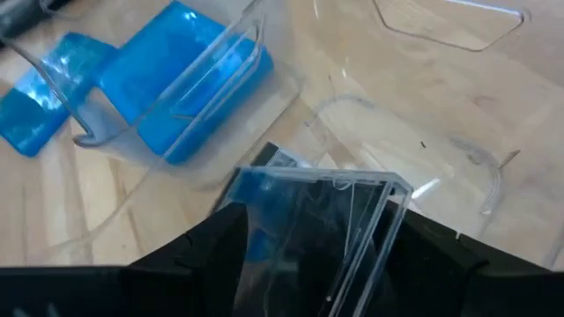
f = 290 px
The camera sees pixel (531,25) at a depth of 0.221 metres.
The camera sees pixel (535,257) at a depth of 0.161 metres.
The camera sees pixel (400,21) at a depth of 0.263 metres.
